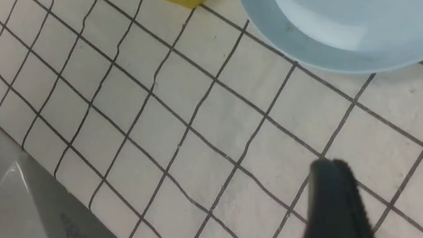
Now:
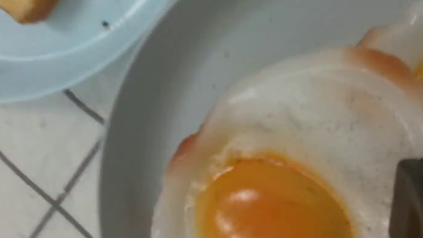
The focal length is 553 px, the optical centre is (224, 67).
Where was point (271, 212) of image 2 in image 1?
out of view
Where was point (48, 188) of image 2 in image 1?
[420, 136]
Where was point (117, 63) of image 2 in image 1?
out of view
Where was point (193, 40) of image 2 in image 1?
out of view
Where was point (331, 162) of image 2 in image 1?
out of view
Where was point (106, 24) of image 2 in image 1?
out of view
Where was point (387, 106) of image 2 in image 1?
out of view
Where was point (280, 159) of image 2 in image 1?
out of view
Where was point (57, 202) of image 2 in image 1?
out of view
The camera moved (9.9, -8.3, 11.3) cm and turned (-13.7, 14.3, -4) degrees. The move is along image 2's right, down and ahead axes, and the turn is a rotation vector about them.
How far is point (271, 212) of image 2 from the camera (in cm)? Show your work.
In image 1: out of view, so can't triangulate
Depth by eye ≈ 12.8 cm
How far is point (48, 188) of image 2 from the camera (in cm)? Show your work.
In image 1: (420, 136)
Lens distortion: small
With the camera's turn undone = (420, 136) rotated by (13.7, -14.3, 4) degrees = (273, 11)
Parallax in x = 273 - 48 = 225 px
Pixels from centre = 273 - 224 = 49 px
Depth = (focal length * move right - pixels from centre * move ahead) / parallax = (553 * 9.9 - 49 * 11.3) / 225 = (5474.7 - 553.7) / 225 = 4921 / 225 = 21.9 cm
